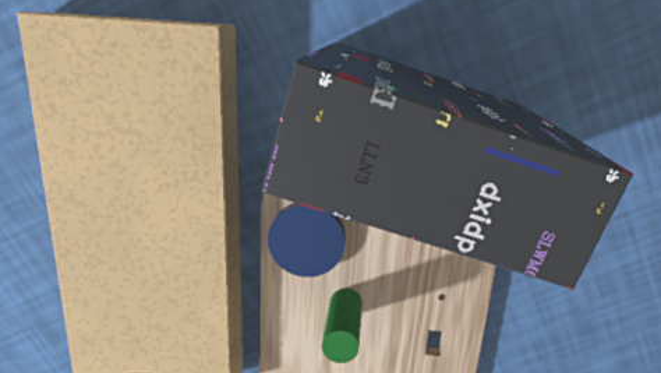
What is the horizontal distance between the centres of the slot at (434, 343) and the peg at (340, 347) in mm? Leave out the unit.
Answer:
60
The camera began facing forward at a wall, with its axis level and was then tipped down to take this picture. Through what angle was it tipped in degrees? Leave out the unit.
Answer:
72
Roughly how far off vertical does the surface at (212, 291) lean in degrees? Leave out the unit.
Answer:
90
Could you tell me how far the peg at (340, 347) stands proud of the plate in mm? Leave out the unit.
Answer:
46
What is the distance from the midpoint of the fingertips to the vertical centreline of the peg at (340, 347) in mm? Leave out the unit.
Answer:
97
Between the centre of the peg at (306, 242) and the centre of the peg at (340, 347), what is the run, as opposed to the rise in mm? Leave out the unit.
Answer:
47
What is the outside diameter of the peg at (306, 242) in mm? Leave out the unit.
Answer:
43
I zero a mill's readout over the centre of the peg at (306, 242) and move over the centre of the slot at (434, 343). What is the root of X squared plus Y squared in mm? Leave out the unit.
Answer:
102
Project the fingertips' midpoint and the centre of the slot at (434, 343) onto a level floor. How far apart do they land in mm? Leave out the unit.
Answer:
123
